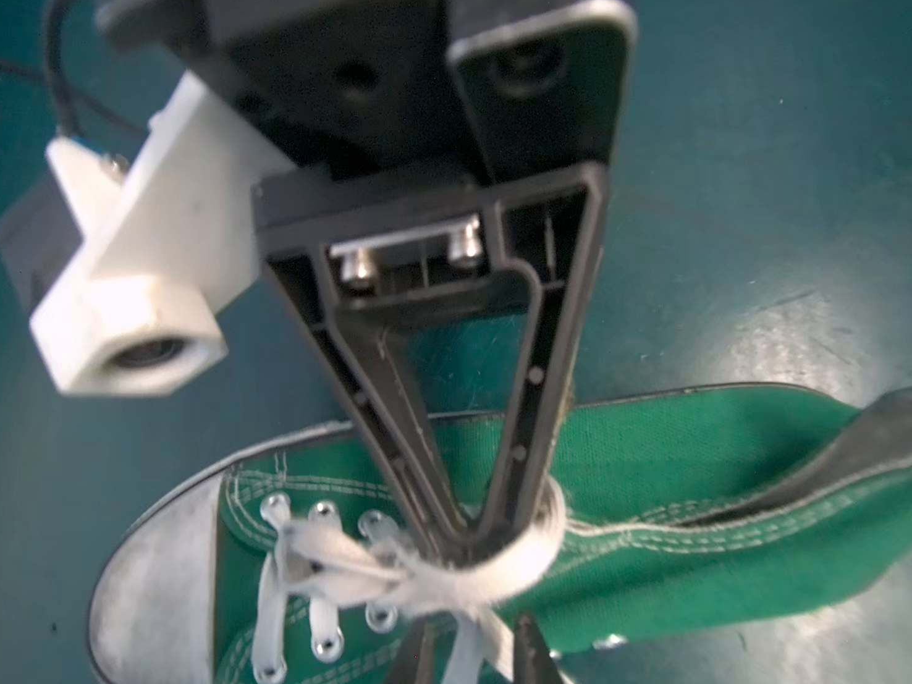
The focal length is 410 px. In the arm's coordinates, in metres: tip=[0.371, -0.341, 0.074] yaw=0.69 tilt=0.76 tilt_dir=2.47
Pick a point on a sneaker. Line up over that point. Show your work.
Sneaker: at (718, 565)
Where the gripper would land: (468, 622)
Error right in the picture: about 0.061 m
Error up in the picture: about 0.011 m
Picture right, in the arm's axes = (cos(yaw), sin(yaw)) = (cos(0.69), sin(0.69)) = (0.771, 0.637)
Picture up, in the arm's axes = (-sin(yaw), cos(yaw)) = (-0.637, 0.771)
Move = error right * picture right + error up * picture up = 0.061 * (0.771, 0.637) + 0.011 * (-0.637, 0.771) = (0.040, 0.047) m
Target = tip + move = (0.371, -0.341) + (0.040, 0.047) = (0.411, -0.294) m
Distance to move = sqrt(0.040^2 + 0.047^2) = 0.062 m
Lined up before the move (within 0.02 m)? 0.062 >= 0.02, so no
